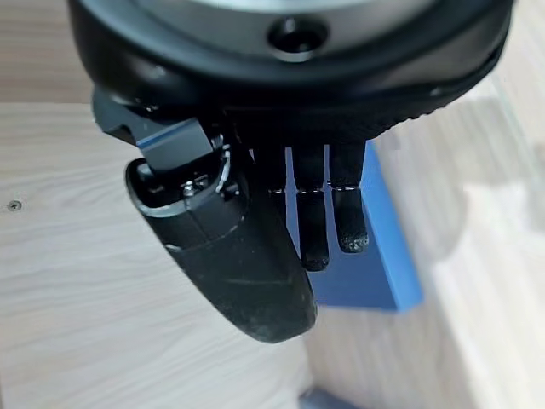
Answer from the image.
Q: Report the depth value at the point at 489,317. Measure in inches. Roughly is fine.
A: 8 in
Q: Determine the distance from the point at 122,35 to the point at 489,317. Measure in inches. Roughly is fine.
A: 11 in
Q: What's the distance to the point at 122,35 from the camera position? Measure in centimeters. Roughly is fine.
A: 4 cm
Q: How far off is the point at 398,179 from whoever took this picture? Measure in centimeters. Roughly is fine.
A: 24 cm
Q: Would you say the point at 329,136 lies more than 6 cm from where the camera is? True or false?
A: True
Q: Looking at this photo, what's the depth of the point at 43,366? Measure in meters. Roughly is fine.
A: 0.27 m
